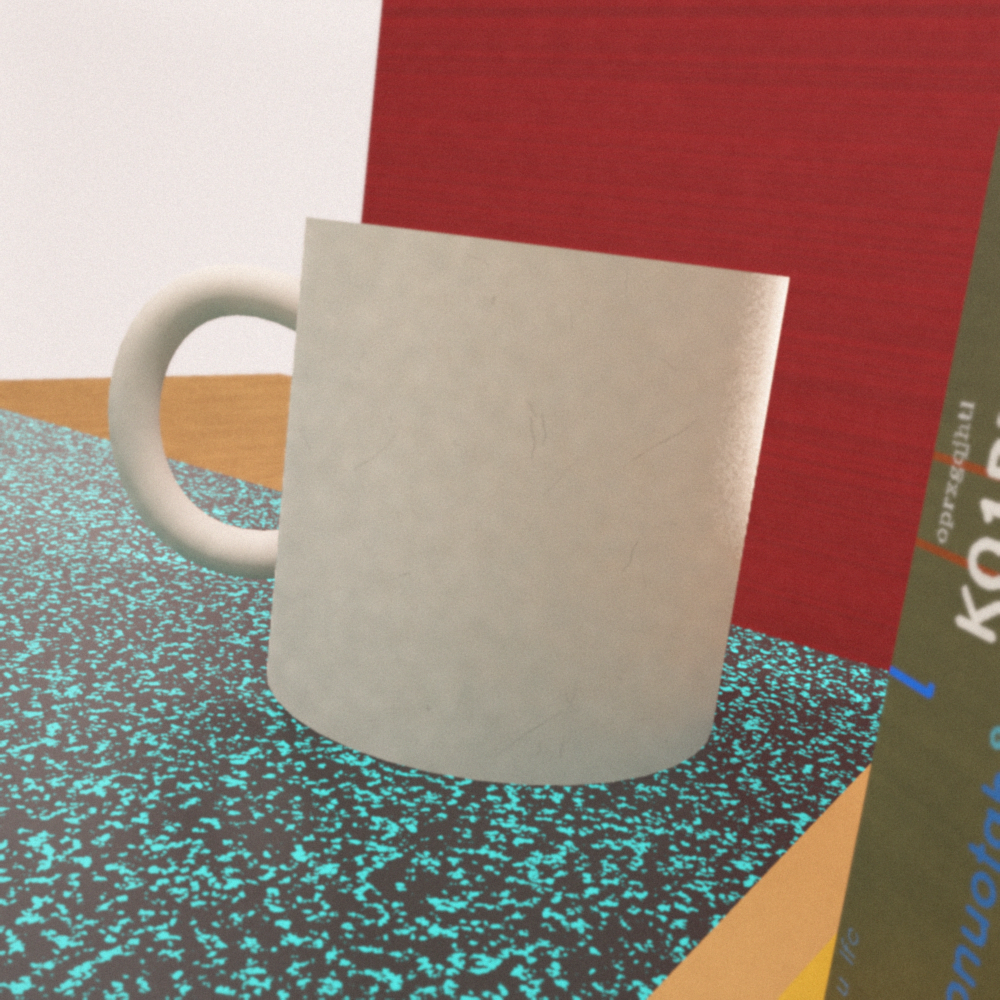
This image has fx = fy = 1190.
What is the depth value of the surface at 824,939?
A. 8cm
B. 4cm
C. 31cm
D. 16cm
D. 16cm
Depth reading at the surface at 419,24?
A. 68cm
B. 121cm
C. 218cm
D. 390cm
A. 68cm
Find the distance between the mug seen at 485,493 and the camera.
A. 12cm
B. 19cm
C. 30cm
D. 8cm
B. 19cm
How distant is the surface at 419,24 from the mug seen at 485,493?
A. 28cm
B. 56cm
B. 56cm
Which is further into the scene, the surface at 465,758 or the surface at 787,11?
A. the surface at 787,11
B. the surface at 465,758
A. the surface at 787,11
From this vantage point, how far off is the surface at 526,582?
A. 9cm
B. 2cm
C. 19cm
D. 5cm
C. 19cm
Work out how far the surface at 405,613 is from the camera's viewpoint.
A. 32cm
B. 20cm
B. 20cm
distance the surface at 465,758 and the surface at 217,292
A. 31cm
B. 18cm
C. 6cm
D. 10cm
D. 10cm
